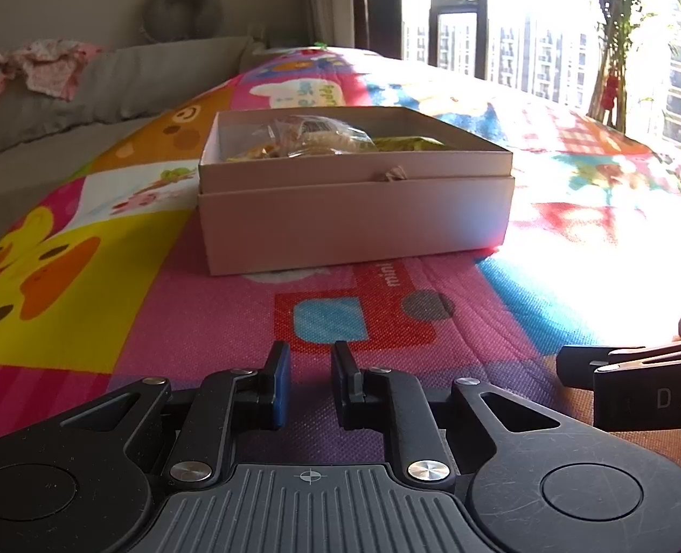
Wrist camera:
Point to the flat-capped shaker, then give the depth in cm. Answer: I can't see the flat-capped shaker here.
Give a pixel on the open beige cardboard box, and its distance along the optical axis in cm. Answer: (356, 219), 23.1 centimetres
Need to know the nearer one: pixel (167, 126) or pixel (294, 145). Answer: pixel (294, 145)
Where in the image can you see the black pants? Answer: I'd need a view that shows the black pants, and this one doesn't.
